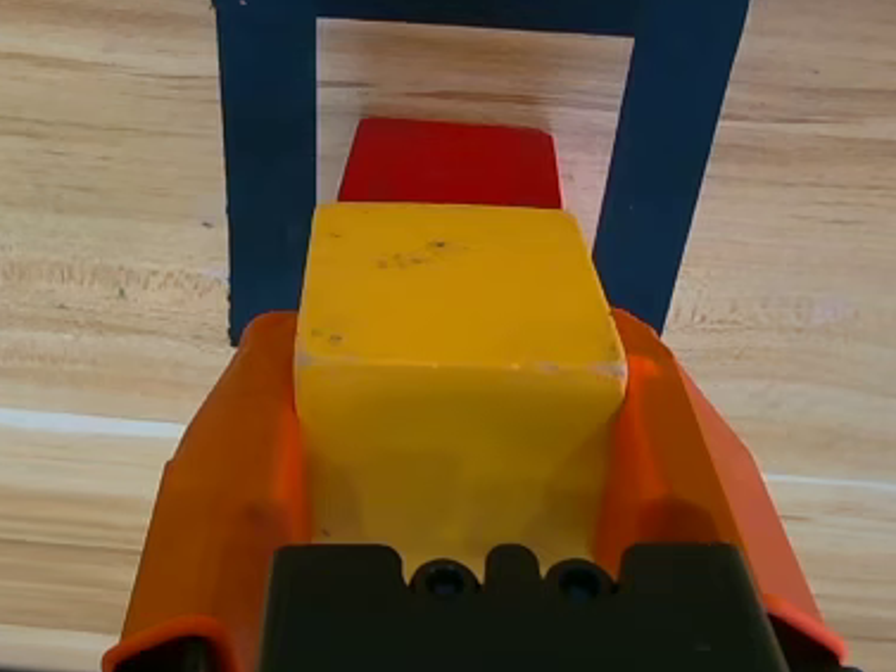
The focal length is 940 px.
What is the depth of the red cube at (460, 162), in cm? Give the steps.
Physical size ≈ 4.1 cm
Edges: (347, 158), (556, 166)
Size in the image = √((556 - 347)² + (166 - 158)²) = 209 px
Distance from the camera = focal length × physical size / size in the image = 940 × 4.1 / 209 = 18.4 cm
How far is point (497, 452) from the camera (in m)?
0.12
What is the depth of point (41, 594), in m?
0.28
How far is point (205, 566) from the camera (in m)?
0.10
